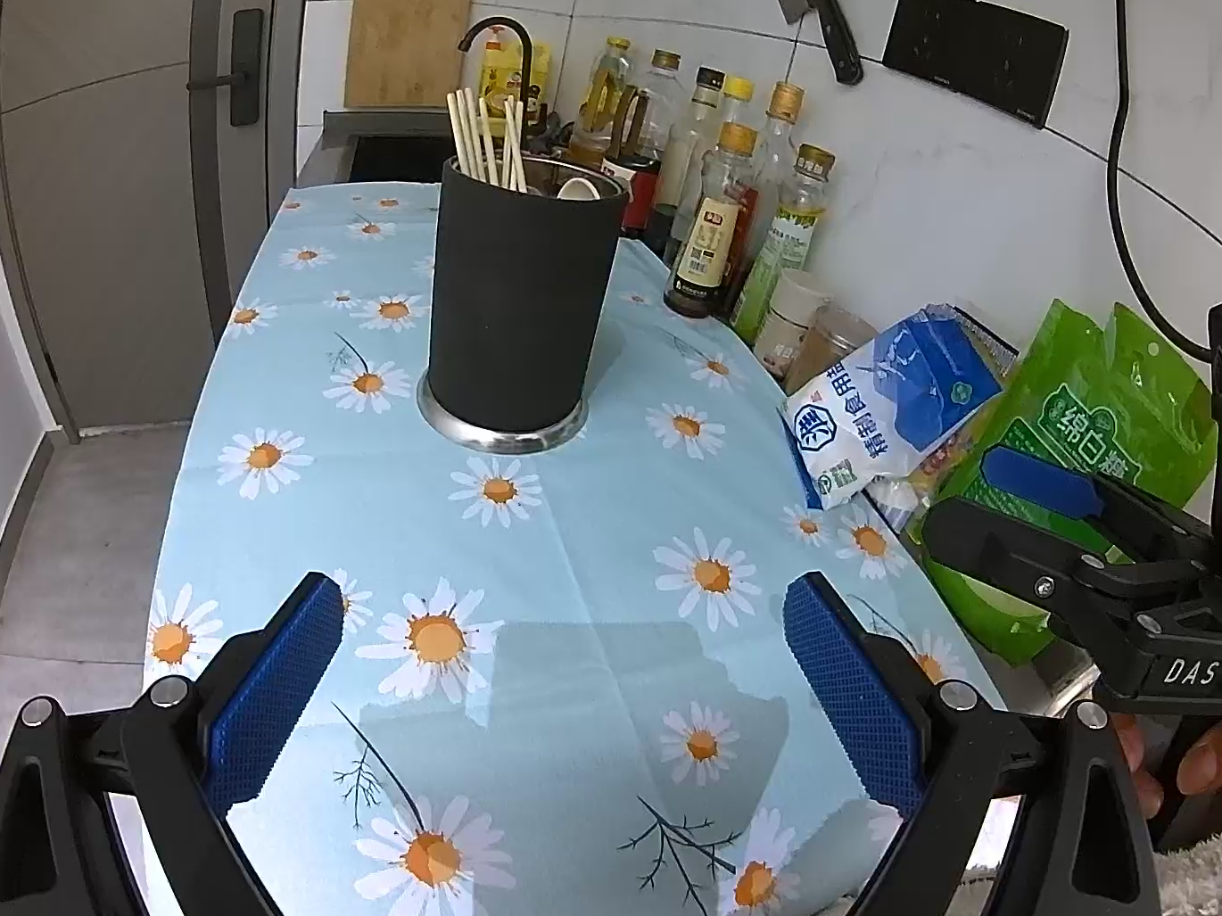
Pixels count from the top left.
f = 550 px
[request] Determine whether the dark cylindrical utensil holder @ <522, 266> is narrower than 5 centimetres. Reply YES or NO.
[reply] NO.
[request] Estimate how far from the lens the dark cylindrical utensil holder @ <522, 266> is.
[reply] 27.6 centimetres.
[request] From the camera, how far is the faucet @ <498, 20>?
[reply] 83.5 centimetres.
